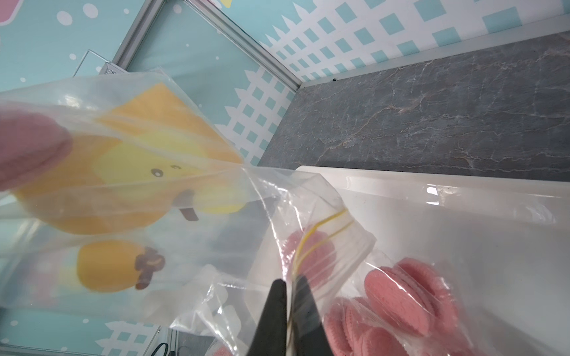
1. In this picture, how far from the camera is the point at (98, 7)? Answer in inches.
around 20.1 in
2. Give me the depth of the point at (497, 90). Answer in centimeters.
around 20.7 cm
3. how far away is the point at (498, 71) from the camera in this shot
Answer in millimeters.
around 213 mm
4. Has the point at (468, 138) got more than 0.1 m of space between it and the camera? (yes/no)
yes
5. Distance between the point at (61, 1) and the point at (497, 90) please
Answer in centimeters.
around 81.0 cm
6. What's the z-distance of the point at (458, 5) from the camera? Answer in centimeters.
around 26.0 cm
